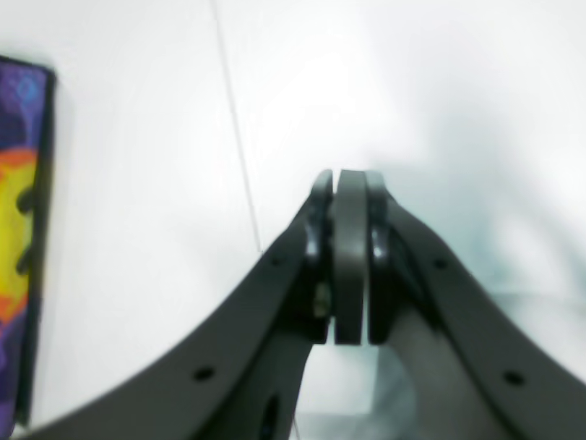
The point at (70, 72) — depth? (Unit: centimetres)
21.1 cm
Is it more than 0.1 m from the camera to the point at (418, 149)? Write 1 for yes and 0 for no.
1
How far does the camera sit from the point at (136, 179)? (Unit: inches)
8.0 in
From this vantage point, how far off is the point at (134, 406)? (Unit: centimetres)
5.6 cm
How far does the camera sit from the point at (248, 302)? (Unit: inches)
3.0 in
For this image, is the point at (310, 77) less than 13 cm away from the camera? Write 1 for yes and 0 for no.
0
